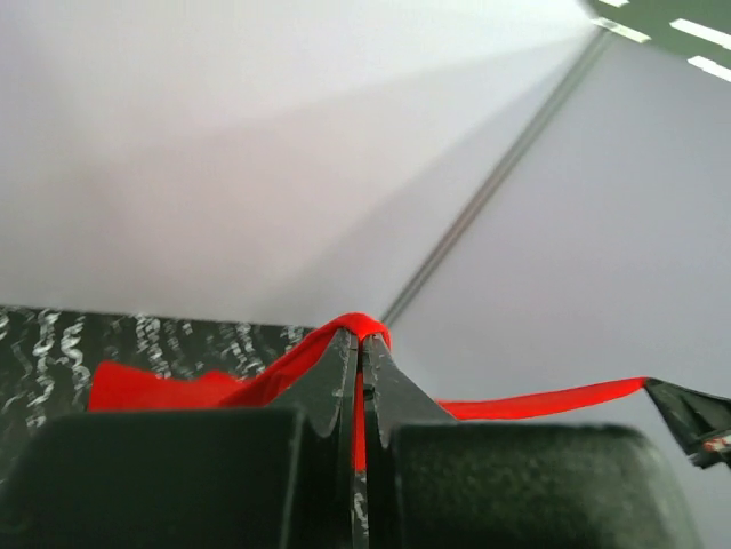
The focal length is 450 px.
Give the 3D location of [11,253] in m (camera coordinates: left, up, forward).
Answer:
(0.563, 0.040, 0.697)

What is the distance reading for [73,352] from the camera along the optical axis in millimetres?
756

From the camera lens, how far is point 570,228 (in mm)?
956

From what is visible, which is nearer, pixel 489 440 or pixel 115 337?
pixel 489 440

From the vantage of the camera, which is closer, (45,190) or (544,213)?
(45,190)

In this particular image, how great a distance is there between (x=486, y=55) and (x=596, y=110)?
0.29m

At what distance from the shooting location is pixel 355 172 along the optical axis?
894 mm

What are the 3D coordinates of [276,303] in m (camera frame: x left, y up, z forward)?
(0.215, -0.059, 1.061)

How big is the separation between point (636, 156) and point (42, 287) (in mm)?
1138

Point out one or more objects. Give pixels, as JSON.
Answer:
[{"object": "shirt", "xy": [147, 389]}]

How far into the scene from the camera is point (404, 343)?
124.5 centimetres

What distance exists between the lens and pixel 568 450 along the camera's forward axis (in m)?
0.03

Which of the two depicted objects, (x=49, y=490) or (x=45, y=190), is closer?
(x=49, y=490)

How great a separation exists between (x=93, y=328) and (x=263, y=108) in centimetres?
50.8

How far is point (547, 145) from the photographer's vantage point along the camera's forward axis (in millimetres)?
1014

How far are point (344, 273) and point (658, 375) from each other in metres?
0.68

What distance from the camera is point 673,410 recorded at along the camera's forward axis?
482 millimetres

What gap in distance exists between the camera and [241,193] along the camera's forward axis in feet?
2.65
